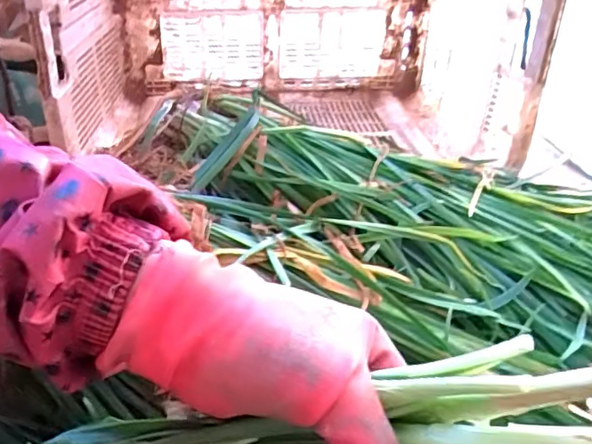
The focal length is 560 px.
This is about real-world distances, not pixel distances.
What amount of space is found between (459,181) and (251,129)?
0.212m

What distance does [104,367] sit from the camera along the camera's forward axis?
24.3 cm

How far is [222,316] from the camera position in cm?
21.8

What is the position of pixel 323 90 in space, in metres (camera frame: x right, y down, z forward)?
(0.051, -0.255, 1.075)

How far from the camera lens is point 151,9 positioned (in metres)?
0.948

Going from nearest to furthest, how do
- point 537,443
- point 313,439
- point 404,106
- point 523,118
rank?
point 537,443
point 313,439
point 523,118
point 404,106

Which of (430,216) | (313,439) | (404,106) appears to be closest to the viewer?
(313,439)

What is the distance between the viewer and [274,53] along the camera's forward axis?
1030mm

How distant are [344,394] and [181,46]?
90.6 cm

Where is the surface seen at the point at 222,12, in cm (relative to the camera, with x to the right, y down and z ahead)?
(-13.3, -37.5, 96.9)

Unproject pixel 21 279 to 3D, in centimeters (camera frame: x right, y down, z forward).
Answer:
(-10.8, 2.3, 21.4)

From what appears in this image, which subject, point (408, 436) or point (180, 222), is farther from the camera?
point (180, 222)

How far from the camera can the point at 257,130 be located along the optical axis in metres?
0.549

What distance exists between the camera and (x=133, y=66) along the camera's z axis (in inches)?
39.15

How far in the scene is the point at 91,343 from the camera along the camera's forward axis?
236 millimetres

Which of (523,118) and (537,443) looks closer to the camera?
(537,443)

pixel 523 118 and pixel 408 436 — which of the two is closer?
pixel 408 436

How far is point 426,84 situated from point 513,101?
25.8cm

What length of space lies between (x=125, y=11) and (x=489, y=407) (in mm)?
931

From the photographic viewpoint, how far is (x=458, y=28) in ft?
3.158

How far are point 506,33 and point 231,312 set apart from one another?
0.737 metres

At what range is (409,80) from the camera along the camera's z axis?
1068 mm

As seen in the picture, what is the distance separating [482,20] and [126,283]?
0.817 meters
